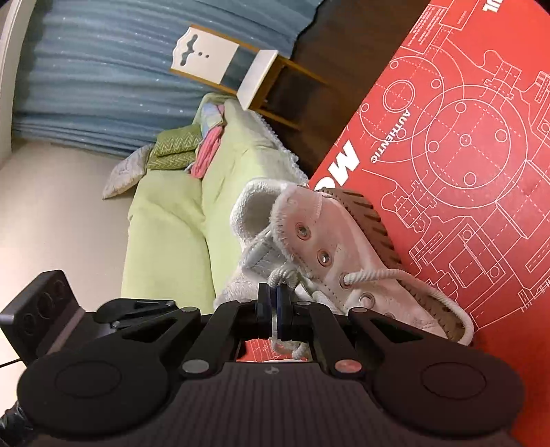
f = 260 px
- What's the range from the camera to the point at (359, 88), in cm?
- about 117 centimeters
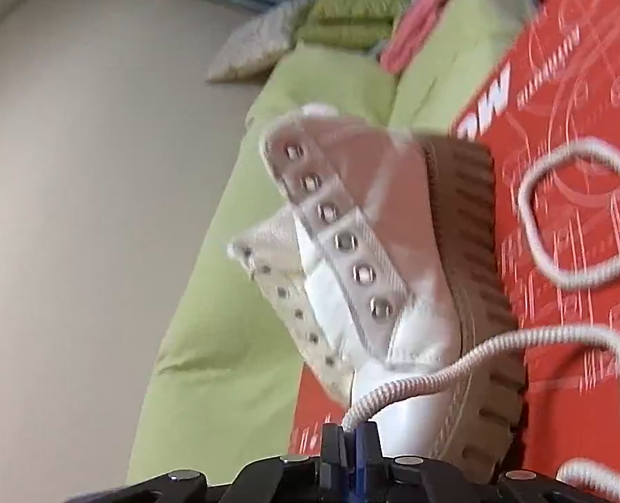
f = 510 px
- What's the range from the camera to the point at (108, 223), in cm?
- about 169 centimeters
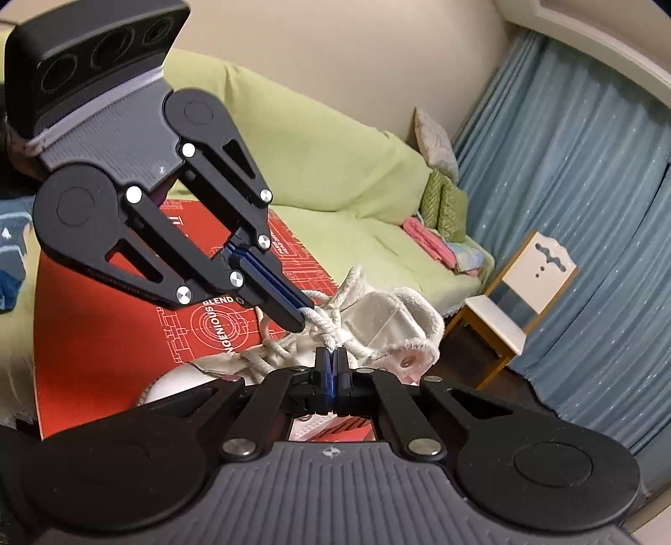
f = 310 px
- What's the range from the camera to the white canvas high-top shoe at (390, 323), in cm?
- about 17 centimeters
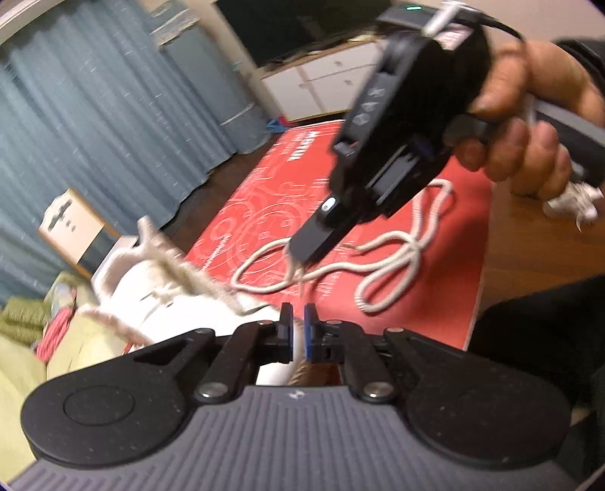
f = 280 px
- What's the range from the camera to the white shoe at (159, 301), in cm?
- about 23 centimeters
